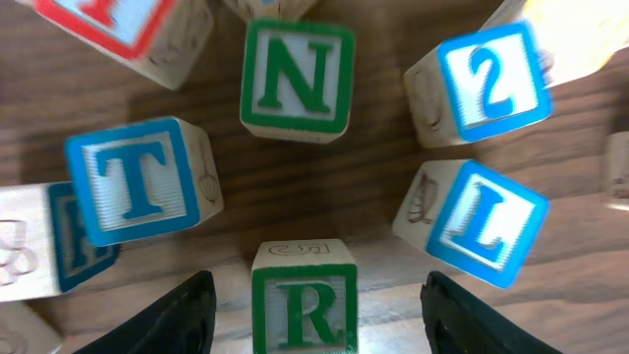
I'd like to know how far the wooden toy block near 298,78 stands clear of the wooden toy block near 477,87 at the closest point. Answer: About 2.3 cm.
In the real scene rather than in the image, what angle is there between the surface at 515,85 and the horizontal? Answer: About 0°.
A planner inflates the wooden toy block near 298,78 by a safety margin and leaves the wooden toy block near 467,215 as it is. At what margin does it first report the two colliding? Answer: About 3.4 cm.
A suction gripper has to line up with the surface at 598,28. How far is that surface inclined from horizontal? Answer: About 4°.
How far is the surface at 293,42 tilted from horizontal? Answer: About 0°.
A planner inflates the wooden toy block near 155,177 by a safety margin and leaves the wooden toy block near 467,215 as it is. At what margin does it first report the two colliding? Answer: About 6.1 cm.
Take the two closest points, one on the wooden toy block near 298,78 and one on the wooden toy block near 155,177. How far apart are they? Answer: About 1.5 cm.
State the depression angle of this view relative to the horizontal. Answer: About 85°.
